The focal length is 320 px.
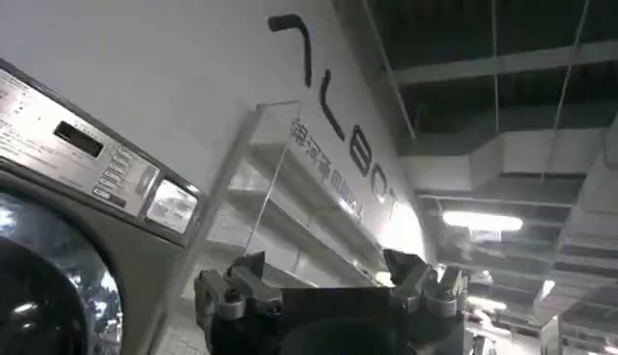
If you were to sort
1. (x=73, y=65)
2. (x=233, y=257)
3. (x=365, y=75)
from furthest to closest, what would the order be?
(x=365, y=75) > (x=233, y=257) > (x=73, y=65)

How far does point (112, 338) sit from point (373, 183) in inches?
150.37

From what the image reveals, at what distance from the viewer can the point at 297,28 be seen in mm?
2555

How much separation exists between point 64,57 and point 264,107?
109.1 centimetres

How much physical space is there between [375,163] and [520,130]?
2159 mm

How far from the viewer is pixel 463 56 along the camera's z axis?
372.8cm

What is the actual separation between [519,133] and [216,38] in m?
4.40

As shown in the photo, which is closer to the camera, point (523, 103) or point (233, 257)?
point (233, 257)

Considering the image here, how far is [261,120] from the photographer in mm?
2073

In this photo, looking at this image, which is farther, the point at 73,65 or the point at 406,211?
the point at 406,211

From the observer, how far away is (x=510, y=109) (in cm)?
463.0

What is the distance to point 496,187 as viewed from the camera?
5.68m

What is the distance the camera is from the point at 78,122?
51.0 centimetres

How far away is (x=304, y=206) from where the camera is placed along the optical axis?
269.0cm

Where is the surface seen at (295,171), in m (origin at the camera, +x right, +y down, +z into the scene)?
(-0.113, -0.085, 2.158)

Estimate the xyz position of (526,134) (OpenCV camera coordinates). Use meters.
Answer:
(3.018, -0.695, 4.472)

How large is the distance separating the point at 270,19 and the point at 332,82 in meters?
0.99

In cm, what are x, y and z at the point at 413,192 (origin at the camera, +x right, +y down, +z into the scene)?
(190.6, 16.2, 604.0)

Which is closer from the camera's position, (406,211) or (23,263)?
(23,263)

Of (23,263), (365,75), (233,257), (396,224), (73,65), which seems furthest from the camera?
(396,224)

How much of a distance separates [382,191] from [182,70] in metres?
3.43

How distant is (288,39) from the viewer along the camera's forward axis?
2.46 meters

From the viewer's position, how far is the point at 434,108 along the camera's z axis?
5.20 m
